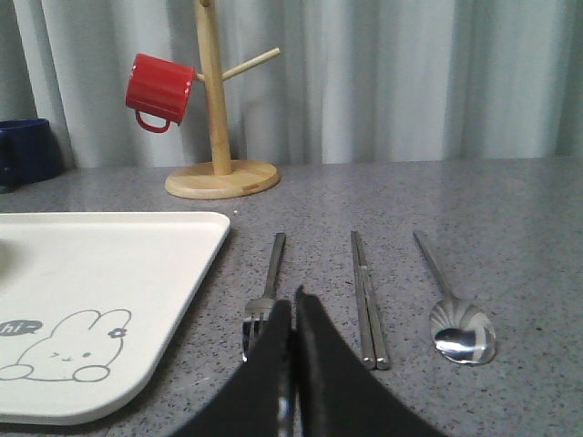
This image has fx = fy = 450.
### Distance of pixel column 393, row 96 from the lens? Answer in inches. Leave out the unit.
25.2

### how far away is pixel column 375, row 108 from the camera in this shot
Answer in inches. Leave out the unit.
25.7

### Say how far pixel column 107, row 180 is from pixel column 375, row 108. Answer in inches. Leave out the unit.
15.6

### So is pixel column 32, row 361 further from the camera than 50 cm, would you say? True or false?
False

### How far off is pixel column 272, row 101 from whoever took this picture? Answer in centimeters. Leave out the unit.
65.0

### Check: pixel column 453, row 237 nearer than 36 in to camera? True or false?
True

